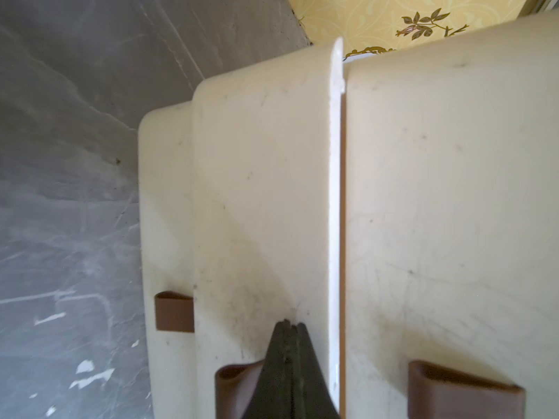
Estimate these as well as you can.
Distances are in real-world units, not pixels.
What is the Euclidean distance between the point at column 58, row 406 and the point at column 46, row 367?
1.0 in.
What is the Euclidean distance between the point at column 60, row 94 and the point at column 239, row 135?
4.6 in.
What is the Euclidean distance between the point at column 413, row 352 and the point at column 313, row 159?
3.3 in.
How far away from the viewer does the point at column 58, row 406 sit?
5.6 in.
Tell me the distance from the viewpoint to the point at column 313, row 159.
3.6 in.
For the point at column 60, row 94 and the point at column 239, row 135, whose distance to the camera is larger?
The point at column 60, row 94.
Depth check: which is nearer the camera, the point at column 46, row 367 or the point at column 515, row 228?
The point at column 515, row 228.
